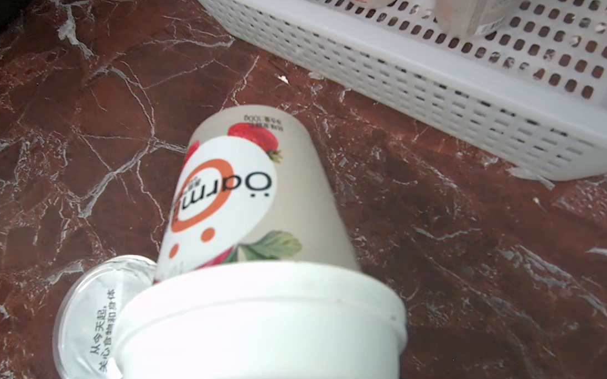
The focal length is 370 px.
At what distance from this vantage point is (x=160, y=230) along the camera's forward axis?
10.61 inches

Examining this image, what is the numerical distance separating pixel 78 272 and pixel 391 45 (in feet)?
0.849

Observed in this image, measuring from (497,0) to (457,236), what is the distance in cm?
13.8

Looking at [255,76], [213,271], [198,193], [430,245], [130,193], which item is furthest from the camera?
[255,76]

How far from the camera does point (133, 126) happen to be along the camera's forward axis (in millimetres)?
307

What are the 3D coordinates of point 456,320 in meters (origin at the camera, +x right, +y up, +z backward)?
(0.086, -0.069, -0.223)

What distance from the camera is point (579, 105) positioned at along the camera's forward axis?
0.481 feet

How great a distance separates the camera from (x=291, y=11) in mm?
182

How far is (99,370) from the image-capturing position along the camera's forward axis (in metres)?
0.183

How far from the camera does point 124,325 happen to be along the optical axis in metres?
0.075

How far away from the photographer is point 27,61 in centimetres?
35.8

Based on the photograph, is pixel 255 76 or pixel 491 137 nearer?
pixel 491 137

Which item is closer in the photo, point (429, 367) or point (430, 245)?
point (429, 367)

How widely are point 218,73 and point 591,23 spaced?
0.887 ft

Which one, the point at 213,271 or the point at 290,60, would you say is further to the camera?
the point at 290,60

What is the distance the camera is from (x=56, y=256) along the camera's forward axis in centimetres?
27.4

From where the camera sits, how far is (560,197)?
0.787 feet

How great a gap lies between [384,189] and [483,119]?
0.246ft

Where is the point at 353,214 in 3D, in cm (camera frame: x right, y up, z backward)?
(3.2, -1.5, -25.4)

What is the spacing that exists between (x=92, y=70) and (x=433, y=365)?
0.359 m

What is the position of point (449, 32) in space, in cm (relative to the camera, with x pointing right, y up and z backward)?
(10.4, 10.6, -28.2)

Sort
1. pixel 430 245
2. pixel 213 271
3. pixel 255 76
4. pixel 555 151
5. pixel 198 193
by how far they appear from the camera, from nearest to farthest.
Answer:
1. pixel 213 271
2. pixel 198 193
3. pixel 555 151
4. pixel 430 245
5. pixel 255 76

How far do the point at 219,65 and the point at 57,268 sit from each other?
0.201m
